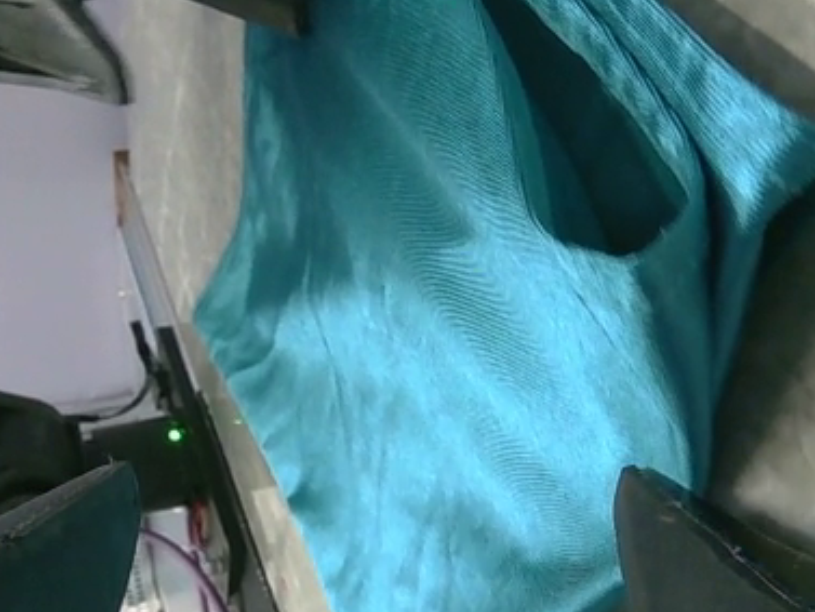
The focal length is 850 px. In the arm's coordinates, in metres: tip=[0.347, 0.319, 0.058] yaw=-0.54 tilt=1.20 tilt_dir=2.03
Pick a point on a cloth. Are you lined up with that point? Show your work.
Cloth: at (470, 308)
Spot straight below the gripper: (565, 449)
Error right in the picture ≈ -0.038 m
Error up in the picture ≈ 0.019 m
Picture right, in the arm's axes = (cos(yaw), sin(yaw)) = (cos(-0.54), sin(-0.54)) = (0.858, -0.514)
Picture up, in the arm's axes = (-sin(yaw), cos(yaw)) = (0.514, 0.858)
Move = error right · picture right + error up · picture up = -0.038 · (0.858, -0.514) + 0.019 · (0.514, 0.858) = (-0.023, 0.036) m
Target = tip + move = (0.347, 0.319) + (-0.023, 0.036) = (0.324, 0.355) m
Length of the move = √((-0.023)² + 0.036²) = 0.043 m
Lined up (within 0.02 m)? 0.043 ≥ 0.02, so no
